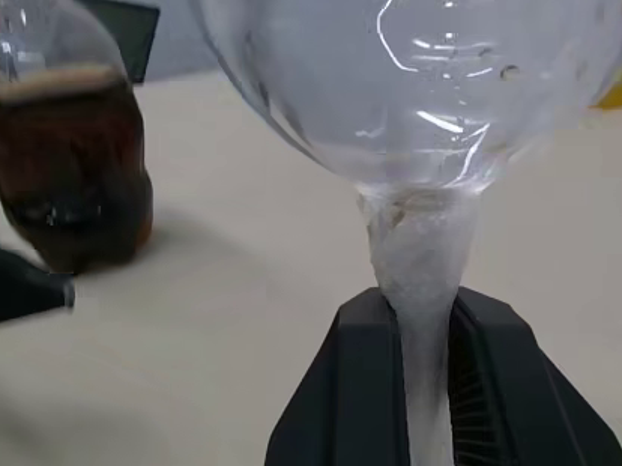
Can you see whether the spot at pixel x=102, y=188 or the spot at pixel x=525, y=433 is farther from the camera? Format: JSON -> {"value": "spot at pixel x=102, y=188"}
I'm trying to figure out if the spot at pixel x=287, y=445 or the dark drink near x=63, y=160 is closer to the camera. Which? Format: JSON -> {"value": "spot at pixel x=287, y=445"}
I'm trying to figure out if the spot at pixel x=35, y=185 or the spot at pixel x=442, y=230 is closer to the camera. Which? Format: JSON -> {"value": "spot at pixel x=442, y=230"}
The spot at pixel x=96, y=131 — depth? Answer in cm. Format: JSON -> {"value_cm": 28.5}
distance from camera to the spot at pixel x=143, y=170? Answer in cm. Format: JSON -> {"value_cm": 31.9}
